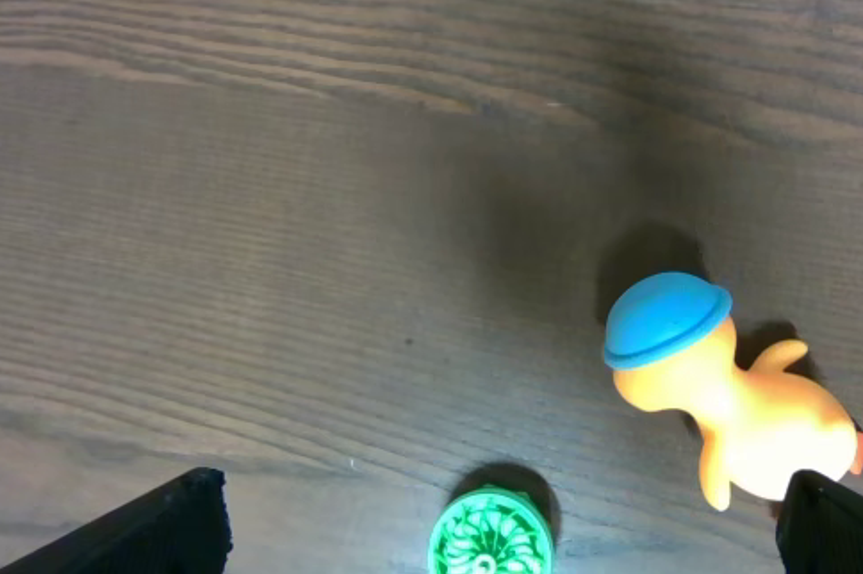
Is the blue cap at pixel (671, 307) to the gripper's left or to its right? Right.
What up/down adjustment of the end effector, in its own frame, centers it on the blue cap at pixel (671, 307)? 2.5 centimetres down.
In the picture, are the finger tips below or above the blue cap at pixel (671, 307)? Below.
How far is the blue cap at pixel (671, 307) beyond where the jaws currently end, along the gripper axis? 11.9 centimetres.
